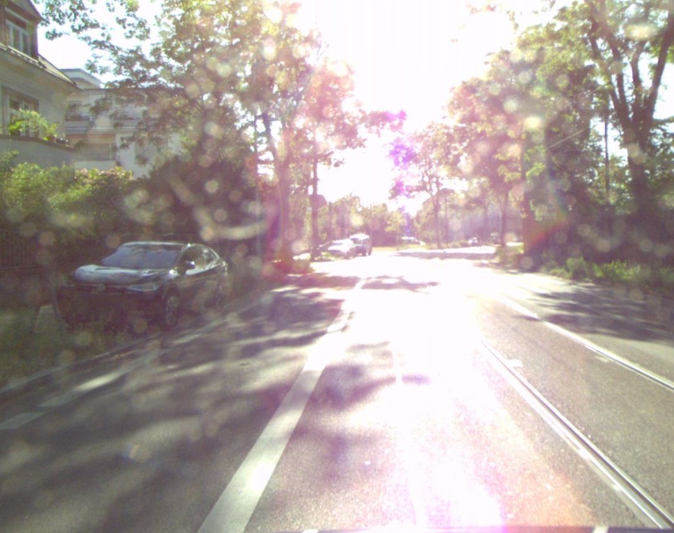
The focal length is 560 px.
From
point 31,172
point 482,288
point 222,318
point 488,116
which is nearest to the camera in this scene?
point 222,318

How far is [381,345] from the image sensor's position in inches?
352

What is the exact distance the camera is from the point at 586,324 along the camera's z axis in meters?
10.2

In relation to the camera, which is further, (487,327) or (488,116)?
(488,116)

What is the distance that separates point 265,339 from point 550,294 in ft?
29.7

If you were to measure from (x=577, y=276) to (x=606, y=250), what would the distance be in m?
7.21

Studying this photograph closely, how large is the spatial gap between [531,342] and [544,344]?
0.21 metres

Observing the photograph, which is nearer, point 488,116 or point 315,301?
point 315,301

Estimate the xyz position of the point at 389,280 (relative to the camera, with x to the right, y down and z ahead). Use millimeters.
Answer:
(2113, 526, 21120)

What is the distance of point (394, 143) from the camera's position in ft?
246

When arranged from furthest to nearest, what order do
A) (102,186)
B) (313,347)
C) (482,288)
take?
(102,186)
(482,288)
(313,347)

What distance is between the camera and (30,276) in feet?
46.0

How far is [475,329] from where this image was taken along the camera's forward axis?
392 inches

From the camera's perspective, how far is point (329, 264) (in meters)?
36.2

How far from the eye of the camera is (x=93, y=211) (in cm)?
2321

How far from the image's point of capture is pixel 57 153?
72.8 feet

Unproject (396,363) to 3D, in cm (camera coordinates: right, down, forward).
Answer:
(86, 130, 763)

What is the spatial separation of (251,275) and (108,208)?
26.0 ft

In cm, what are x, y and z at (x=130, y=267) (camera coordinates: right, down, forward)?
(-380, 0, 1138)

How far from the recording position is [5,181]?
66.2 feet

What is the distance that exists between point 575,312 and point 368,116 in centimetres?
2873

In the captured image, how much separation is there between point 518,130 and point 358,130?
1450 cm
